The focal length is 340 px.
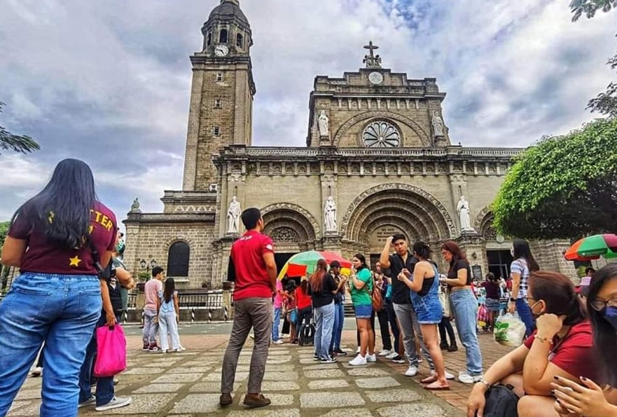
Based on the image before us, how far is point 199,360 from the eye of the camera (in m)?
5.94

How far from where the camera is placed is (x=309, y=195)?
21.2m

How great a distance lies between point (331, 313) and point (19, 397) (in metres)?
3.98

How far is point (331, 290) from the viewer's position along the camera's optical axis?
5568 millimetres

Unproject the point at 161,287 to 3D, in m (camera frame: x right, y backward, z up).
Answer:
(-3.20, -7.42, -1.72)

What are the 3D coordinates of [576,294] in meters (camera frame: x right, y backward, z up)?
(1.47, -1.82, -0.47)

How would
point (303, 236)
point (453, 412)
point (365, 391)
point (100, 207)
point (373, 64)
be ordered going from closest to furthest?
point (100, 207) < point (453, 412) < point (365, 391) < point (303, 236) < point (373, 64)

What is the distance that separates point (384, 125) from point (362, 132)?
1.90 metres

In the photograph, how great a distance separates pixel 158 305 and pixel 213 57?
27.5m

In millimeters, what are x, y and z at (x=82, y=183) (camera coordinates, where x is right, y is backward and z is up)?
(-1486, -2249, 168)

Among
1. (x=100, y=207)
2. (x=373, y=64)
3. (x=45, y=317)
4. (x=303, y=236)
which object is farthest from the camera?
(x=373, y=64)

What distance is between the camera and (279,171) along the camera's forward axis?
21.5 meters

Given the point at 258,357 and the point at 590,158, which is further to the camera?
the point at 590,158

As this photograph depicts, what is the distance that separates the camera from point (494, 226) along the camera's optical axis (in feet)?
56.6

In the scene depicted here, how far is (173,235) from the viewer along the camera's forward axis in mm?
21011

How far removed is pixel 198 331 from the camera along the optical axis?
1103cm

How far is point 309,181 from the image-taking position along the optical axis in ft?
70.5

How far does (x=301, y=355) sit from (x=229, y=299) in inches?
396

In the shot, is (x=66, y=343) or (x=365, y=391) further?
(x=365, y=391)

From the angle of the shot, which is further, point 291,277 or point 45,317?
point 291,277

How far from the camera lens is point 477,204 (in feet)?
70.0

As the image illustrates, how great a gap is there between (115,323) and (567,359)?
376 centimetres

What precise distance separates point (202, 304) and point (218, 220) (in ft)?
16.7
